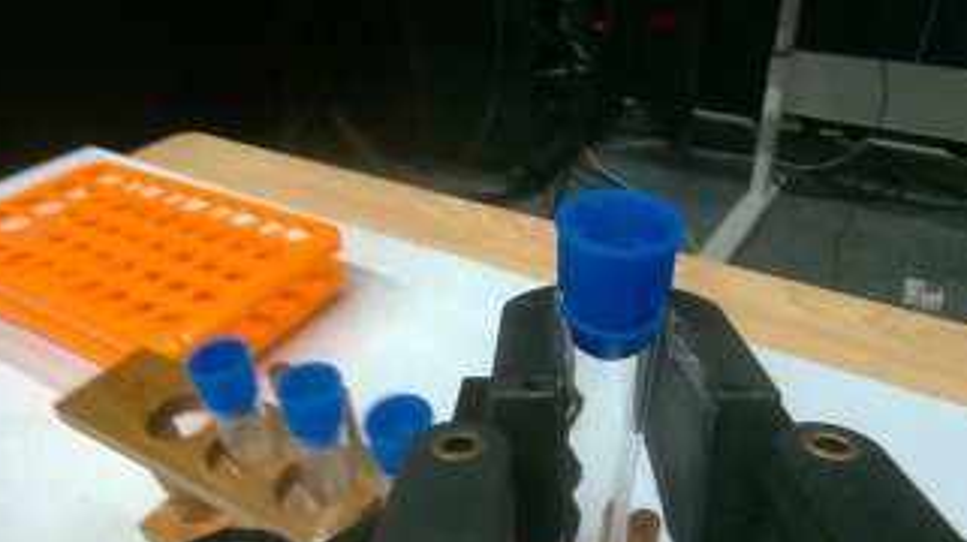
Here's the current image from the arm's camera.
If you widened the canvas to add room next to the blue cap @ (619,227) on the side away from the test tube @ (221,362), which edge would you extend, right or left? -> right
Starting at the test tube in the picture, which horizontal direction leads away from the blue cap @ (619,227), left or right? -> left
Rebuilding this photo as paper cutout layers, should the blue cap @ (619,227) be placed behind the test tube? -> no
